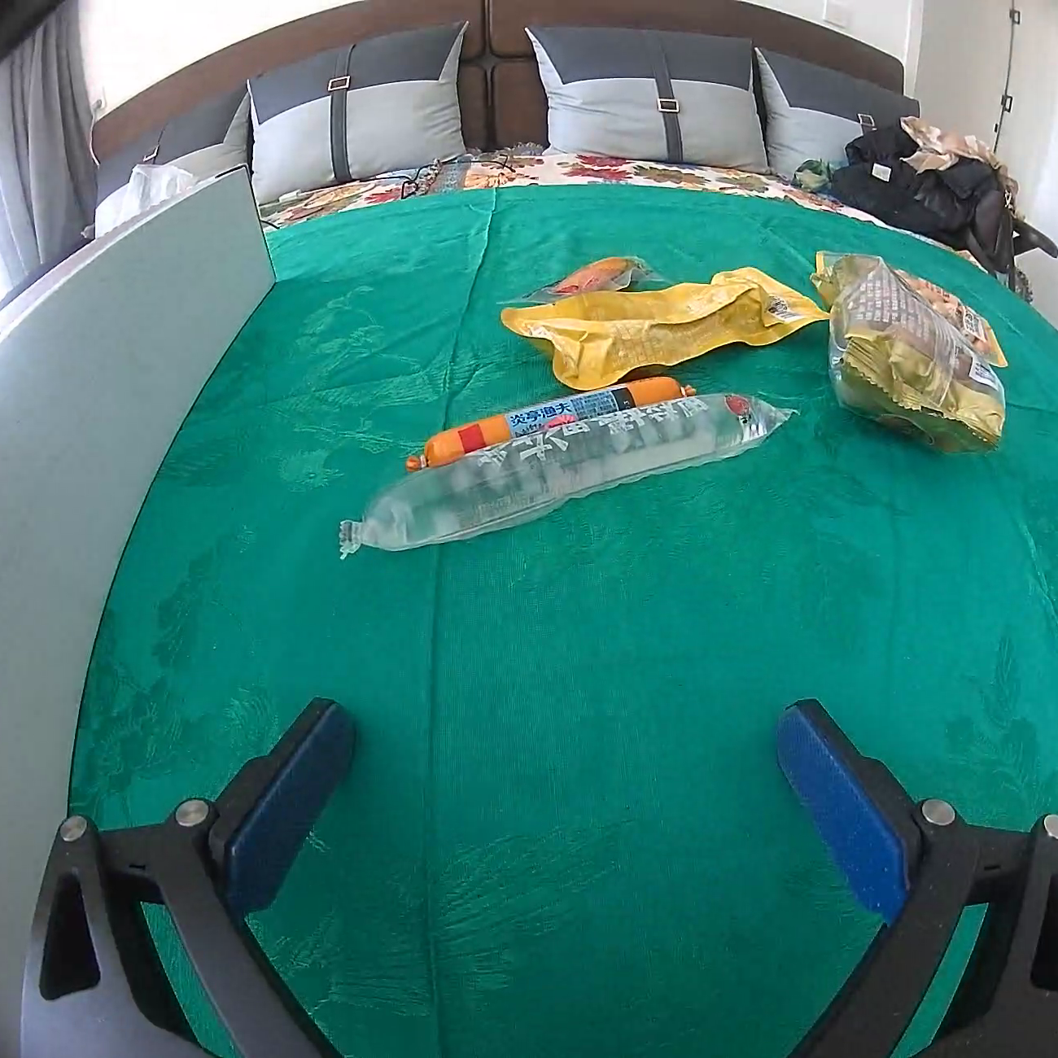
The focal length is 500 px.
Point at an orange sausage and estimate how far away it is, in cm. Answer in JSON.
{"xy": [489, 431], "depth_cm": 14.7}
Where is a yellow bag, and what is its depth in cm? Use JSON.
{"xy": [602, 336], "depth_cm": 16.9}
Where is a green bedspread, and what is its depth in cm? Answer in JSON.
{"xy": [566, 850], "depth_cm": 9.3}
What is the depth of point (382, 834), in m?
0.094
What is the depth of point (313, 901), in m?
0.083
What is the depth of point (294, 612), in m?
0.126
